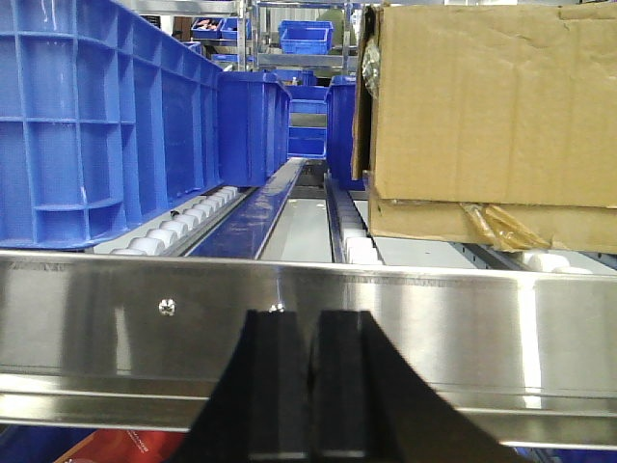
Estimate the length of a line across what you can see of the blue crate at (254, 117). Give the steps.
Physical size ≈ 17.0 cm
Opposite edges: (254, 72), (254, 185)
Size in the image = 185 - 72 = 113 px
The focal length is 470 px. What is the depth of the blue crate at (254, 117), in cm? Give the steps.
Distance from the camera = focal length · physical size / size in the image = 470 · 17.0 / 113 = 70.7 cm
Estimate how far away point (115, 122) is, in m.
0.325
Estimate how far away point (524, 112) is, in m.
0.377
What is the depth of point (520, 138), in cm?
38.0
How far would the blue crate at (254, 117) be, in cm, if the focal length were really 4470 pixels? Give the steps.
Distance from the camera = focal length · physical size / size in the image = 4470 · 17.0 / 113 = 672.5 cm
